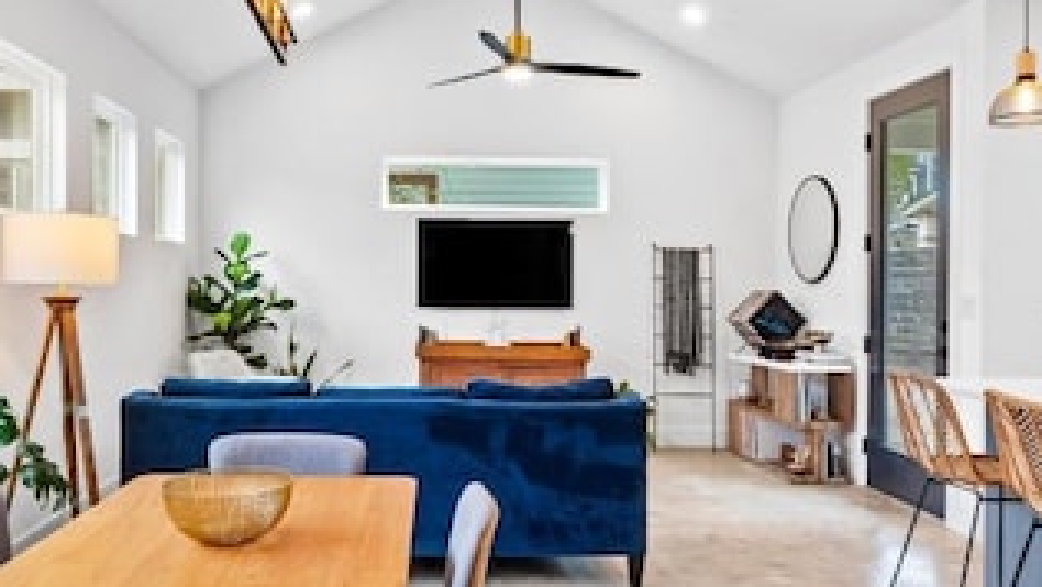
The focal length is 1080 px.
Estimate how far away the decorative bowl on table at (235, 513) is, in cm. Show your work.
Edges: (162, 502), (290, 502)
Physical size ≈ 24.2 cm
Size in pixels = 290 - 162 = 128 px
Depth = focal length · physical size / size in pixels = 1080 · 24.2 / 128 = 204.2 cm
